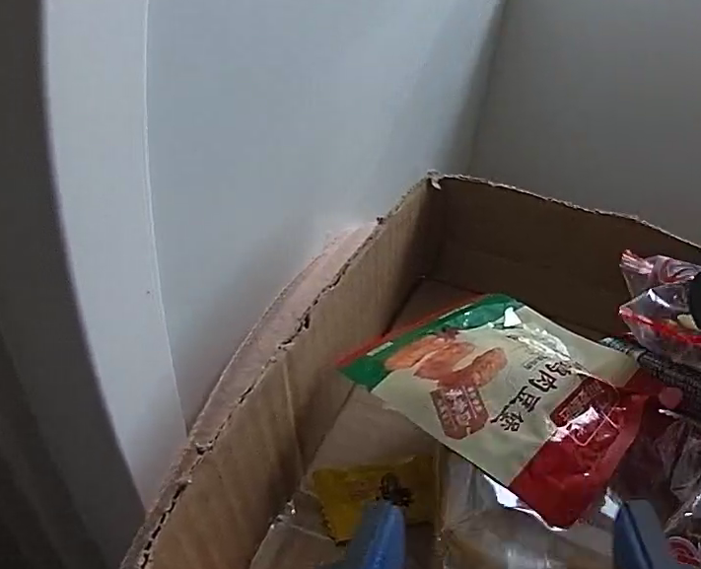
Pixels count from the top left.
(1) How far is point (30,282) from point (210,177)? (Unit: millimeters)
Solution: 76 mm
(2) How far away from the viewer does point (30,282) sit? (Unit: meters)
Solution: 0.137 m
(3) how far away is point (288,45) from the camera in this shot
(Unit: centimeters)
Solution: 21.8 cm
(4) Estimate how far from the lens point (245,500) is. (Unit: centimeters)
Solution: 17.5 cm
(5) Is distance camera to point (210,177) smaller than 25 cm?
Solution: yes
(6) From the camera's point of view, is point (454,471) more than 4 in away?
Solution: yes
